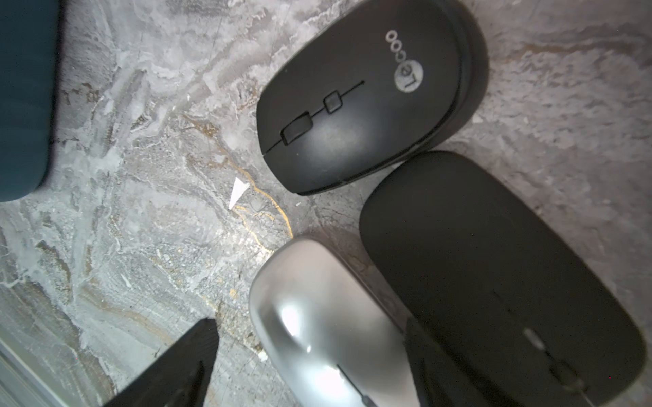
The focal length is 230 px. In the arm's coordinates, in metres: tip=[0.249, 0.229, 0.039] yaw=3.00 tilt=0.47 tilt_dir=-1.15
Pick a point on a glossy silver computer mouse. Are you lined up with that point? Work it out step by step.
Glossy silver computer mouse: at (317, 302)
Spot straight below the gripper: (320, 317)
Error right in the picture ≈ -0.001 m
Error up in the picture ≈ 0.005 m
Picture right, in the arm's axes = (cos(yaw), sin(yaw)) = (cos(3.00), sin(3.00)) = (-0.990, 0.141)
Picture up, in the arm's axes = (-sin(yaw), cos(yaw)) = (-0.141, -0.990)
Move = error right · picture right + error up · picture up = -0.001 · (-0.990, 0.141) + 0.005 · (-0.141, -0.990) = (0.000, -0.005) m
New position = tip + move = (0.249, 0.229) + (0.000, -0.005) = (0.249, 0.224) m
Length of the move = √(0.000² + (-0.005)²) = 0.005 m
Lined up (within 0.02 m)? 0.005 < 0.02, so yes
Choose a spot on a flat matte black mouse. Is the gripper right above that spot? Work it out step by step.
Flat matte black mouse: at (493, 264)
Spot straight below the gripper: (320, 317)
Error right in the picture ≈ 0.067 m
Error up in the picture ≈ 0.029 m
Picture right, in the arm's axes = (cos(yaw), sin(yaw)) = (cos(3.00), sin(3.00)) = (-0.990, 0.141)
Picture up, in the arm's axes = (-sin(yaw), cos(yaw)) = (-0.141, -0.990)
Move = error right · picture right + error up · picture up = 0.067 · (-0.990, 0.141) + 0.029 · (-0.141, -0.990) = (-0.070, -0.019) m
New position = tip + move = (0.249, 0.229) + (-0.070, -0.019) = (0.179, 0.210) m
Length of the move = √((-0.070)² + (-0.019)²) = 0.073 m
Lined up (within 0.02 m)? 0.073 ≥ 0.02, so no
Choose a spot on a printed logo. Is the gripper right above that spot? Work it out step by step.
Printed logo: at (409, 76)
Spot straight below the gripper: (320, 317)
Error right in the picture ≈ 0.034 m
Error up in the picture ≈ 0.091 m
Picture right, in the arm's axes = (cos(yaw), sin(yaw)) = (cos(3.00), sin(3.00)) = (-0.990, 0.141)
Picture up, in the arm's axes = (-sin(yaw), cos(yaw)) = (-0.141, -0.990)
Move = error right · picture right + error up · picture up = 0.034 · (-0.990, 0.141) + 0.091 · (-0.141, -0.990) = (-0.046, -0.085) m
New position = tip + move = (0.249, 0.229) + (-0.046, -0.085) = (0.203, 0.144) m
Length of the move = √((-0.046)² + (-0.085)²) = 0.097 m
Lined up (within 0.02 m)? 0.097 ≥ 0.02, so no
